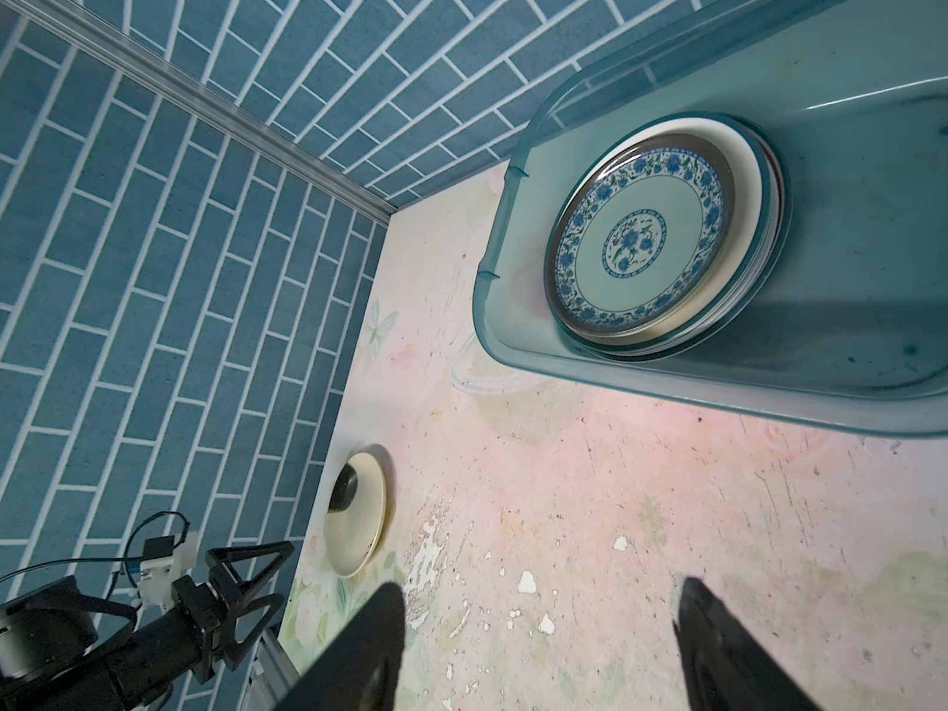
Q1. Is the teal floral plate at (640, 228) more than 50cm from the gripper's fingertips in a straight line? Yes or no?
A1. No.

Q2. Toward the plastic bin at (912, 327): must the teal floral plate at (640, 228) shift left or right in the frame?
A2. Right.

